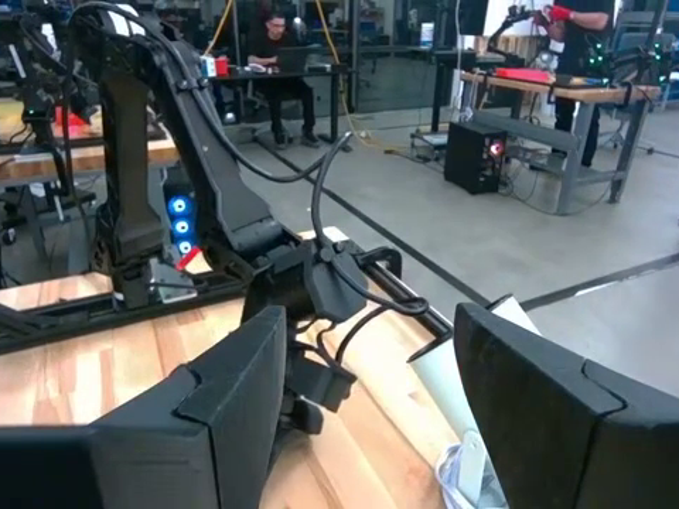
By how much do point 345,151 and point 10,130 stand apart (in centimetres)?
328.9

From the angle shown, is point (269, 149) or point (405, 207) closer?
point (405, 207)

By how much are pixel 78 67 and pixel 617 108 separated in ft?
11.55

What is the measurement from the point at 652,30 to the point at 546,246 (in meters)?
1.63

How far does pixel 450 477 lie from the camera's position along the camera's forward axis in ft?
1.38

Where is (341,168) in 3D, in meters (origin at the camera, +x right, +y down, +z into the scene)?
(0.017, -0.772, 4.154)

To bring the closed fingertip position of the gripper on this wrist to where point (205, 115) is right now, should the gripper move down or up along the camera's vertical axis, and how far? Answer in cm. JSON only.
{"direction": "up", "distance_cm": 14.9}

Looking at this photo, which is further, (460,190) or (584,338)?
(460,190)

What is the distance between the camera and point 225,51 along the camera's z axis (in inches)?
154.58

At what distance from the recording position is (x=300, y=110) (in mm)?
4793

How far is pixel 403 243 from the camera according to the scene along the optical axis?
284.6 centimetres

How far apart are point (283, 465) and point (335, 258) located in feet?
0.71

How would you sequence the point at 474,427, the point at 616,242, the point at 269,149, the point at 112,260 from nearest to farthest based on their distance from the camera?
the point at 474,427
the point at 112,260
the point at 616,242
the point at 269,149

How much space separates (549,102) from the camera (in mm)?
3367

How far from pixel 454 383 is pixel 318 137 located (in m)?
4.72

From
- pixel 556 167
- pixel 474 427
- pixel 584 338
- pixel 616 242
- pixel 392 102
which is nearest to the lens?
pixel 474 427

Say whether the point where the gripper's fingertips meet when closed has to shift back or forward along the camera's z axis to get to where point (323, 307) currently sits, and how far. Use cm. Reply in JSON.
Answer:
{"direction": "forward", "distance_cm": 27.3}

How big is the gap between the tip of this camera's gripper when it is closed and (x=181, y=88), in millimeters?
387

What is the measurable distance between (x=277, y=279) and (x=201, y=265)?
16.76 inches

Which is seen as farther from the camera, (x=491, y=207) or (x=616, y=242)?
(x=491, y=207)

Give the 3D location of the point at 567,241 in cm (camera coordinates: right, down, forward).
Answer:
(141.5, -8.5, 285.7)

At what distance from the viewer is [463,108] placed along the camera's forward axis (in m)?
3.97

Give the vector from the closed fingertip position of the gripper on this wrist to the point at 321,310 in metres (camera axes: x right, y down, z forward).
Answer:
(-0.024, 0.028, 0.273)

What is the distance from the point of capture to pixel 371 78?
5.10 meters

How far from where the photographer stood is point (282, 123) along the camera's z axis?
15.439ft

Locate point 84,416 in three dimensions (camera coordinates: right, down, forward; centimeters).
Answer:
(-28.4, 18.0, 50.7)

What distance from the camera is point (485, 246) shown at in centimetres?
280.3
